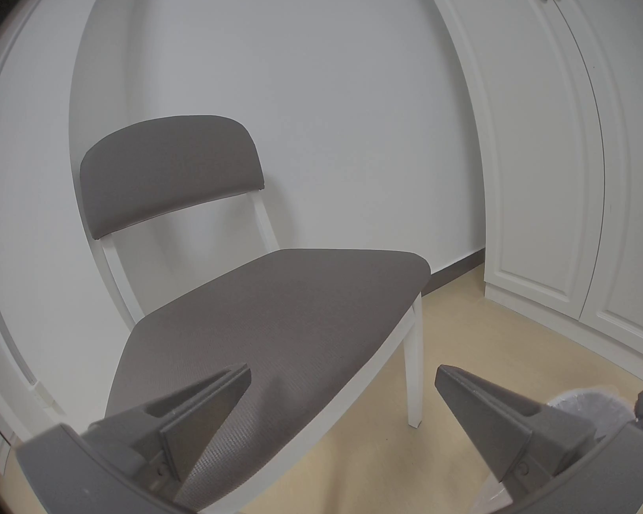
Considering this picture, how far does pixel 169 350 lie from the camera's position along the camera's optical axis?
170mm

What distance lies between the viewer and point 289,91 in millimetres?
540

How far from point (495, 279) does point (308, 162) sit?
80.6 centimetres

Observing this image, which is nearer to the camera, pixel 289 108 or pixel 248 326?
pixel 248 326

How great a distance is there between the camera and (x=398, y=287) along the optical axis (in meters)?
0.200

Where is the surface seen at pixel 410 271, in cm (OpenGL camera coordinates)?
(10.3, -1.7, -22.3)

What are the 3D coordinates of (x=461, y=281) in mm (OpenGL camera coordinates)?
(696, -116, -876)

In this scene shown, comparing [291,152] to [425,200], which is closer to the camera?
[291,152]

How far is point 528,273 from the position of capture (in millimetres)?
477

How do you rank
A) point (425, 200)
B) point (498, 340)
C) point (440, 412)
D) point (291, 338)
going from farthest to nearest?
point (425, 200), point (498, 340), point (440, 412), point (291, 338)

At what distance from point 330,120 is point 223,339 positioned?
680mm

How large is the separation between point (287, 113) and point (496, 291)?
0.995m

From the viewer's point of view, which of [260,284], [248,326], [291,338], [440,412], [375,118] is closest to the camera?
[291,338]

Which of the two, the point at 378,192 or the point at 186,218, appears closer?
the point at 186,218

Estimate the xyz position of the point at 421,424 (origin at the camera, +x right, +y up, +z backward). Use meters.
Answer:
(0.237, -0.407, -0.365)

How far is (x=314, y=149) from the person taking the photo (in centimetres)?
60.6

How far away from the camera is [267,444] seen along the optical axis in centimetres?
8.6

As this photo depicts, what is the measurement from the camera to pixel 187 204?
37.2cm

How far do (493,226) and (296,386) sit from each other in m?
0.806

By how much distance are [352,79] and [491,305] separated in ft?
3.303

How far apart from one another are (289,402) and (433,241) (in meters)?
0.881

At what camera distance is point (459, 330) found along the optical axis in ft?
1.975

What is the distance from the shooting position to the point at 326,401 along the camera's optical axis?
113 millimetres
